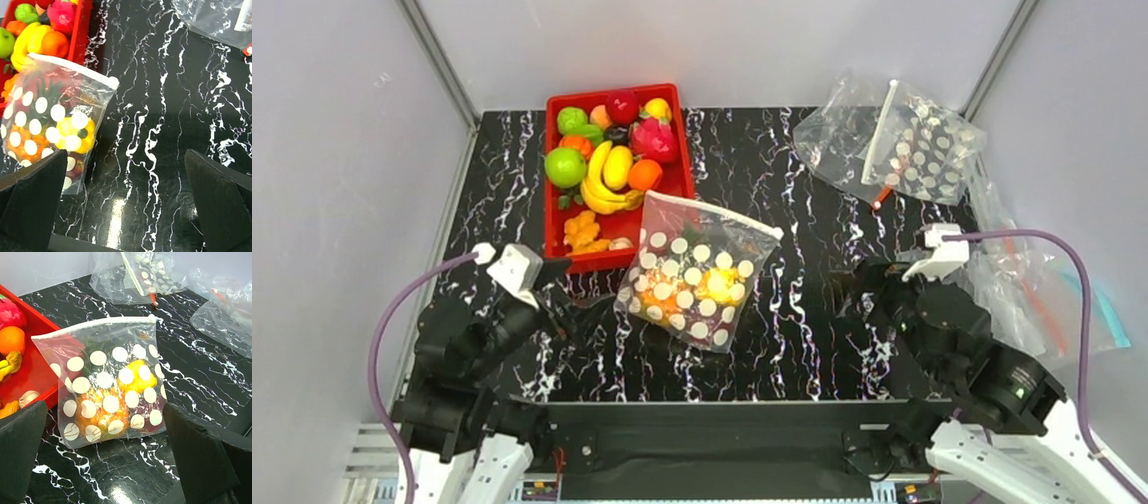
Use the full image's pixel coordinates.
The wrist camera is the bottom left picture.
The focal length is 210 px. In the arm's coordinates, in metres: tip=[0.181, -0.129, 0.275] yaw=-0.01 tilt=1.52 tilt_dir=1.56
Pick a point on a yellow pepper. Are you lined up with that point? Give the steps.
Yellow pepper: at (140, 375)
Going straight down, the gripper lands at: (92, 482)
Error right in the image: about 0.076 m
Error up in the image: about 0.161 m
Image right, in the arm's axes = (cos(yaw), sin(yaw)) = (cos(-0.01), sin(-0.01)) = (1.000, -0.010)
Image up, in the arm's axes = (-sin(yaw), cos(yaw)) = (0.010, 1.000)
Move = error right * image right + error up * image up = 0.076 * (1.000, -0.010) + 0.161 * (0.010, 1.000) = (0.078, 0.160) m
Goal = tip + move = (0.181, -0.129) + (0.078, 0.160) = (0.259, 0.031) m
Length of the move = sqrt(0.078^2 + 0.160^2) = 0.178 m
Lined up (within 0.02 m)? 0.178 >= 0.02, so no
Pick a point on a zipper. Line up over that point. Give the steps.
Zipper: at (97, 321)
Going straight down, the gripper lands at: (92, 482)
Error right in the image: about -0.010 m (measured in the arm's xy plane; from this camera angle, the point appears right of the landing spot)
Error up in the image: about 0.269 m
Image right, in the arm's axes = (cos(yaw), sin(yaw)) = (cos(-0.01), sin(-0.01)) = (1.000, -0.010)
Image up, in the arm's axes = (-sin(yaw), cos(yaw)) = (0.010, 1.000)
Move = error right * image right + error up * image up = -0.010 * (1.000, -0.010) + 0.269 * (0.010, 1.000) = (-0.007, 0.269) m
Goal = tip + move = (0.181, -0.129) + (-0.007, 0.269) = (0.174, 0.140) m
Length of the move = sqrt((-0.007)^2 + 0.269^2) = 0.269 m
Lined up to begin with (within 0.02 m)? 0.269 >= 0.02, so no
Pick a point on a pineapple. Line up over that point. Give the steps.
Pineapple: at (96, 409)
Going straight down, the gripper lands at: (92, 482)
Error right in the image: about -0.003 m
Error up in the image: about 0.089 m
Image right, in the arm's axes = (cos(yaw), sin(yaw)) = (cos(-0.01), sin(-0.01)) = (1.000, -0.010)
Image up, in the arm's axes = (-sin(yaw), cos(yaw)) = (0.010, 1.000)
Move = error right * image right + error up * image up = -0.003 * (1.000, -0.010) + 0.089 * (0.010, 1.000) = (-0.002, 0.089) m
Goal = tip + move = (0.181, -0.129) + (-0.002, 0.089) = (0.179, -0.040) m
Length of the move = sqrt((-0.002)^2 + 0.089^2) = 0.089 m
Lined up to begin with (within 0.02 m)? 0.089 >= 0.02, so no
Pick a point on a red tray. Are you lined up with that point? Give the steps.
Red tray: at (36, 370)
Going straight down, the gripper lands at: (92, 482)
Error right in the image: about -0.151 m
Error up in the image: about 0.242 m
Image right, in the arm's axes = (cos(yaw), sin(yaw)) = (cos(-0.01), sin(-0.01)) = (1.000, -0.010)
Image up, in the arm's axes = (-sin(yaw), cos(yaw)) = (0.010, 1.000)
Move = error right * image right + error up * image up = -0.151 * (1.000, -0.010) + 0.242 * (0.010, 1.000) = (-0.149, 0.244) m
Goal = tip + move = (0.181, -0.129) + (-0.149, 0.244) = (0.032, 0.115) m
Length of the move = sqrt((-0.149)^2 + 0.244^2) = 0.286 m
Lined up (within 0.02 m)? 0.286 >= 0.02, so no
